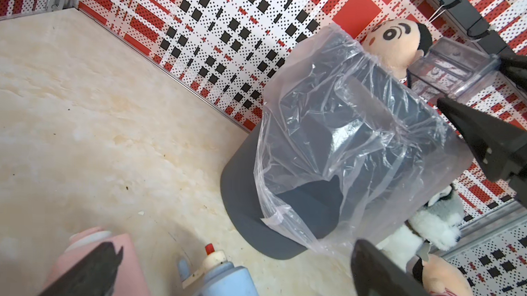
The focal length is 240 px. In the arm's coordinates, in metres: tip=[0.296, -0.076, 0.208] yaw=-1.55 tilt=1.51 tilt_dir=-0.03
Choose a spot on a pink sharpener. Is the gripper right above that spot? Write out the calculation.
Pink sharpener: at (134, 279)
Going straight down, the gripper lands: below the picture
Gap right in the picture ≈ -0.001 m
Gap up in the picture ≈ 0.040 m
Picture right, in the arm's axes = (cos(yaw), sin(yaw)) = (cos(-1.55), sin(-1.55)) = (0.021, -1.000)
Picture up, in the arm's axes = (-sin(yaw), cos(yaw)) = (1.000, 0.021)
Move = gap right · picture right + gap up · picture up = -0.001 · (0.021, -1.000) + 0.040 · (1.000, 0.021) = (0.040, 0.002) m
Target = tip + move = (0.296, -0.076) + (0.040, 0.002) = (0.336, -0.074) m
Distance to move = √(0.040² + 0.002²) = 0.040 m
Lined up (within 0.02 m)? 0.040 ≥ 0.02, so no
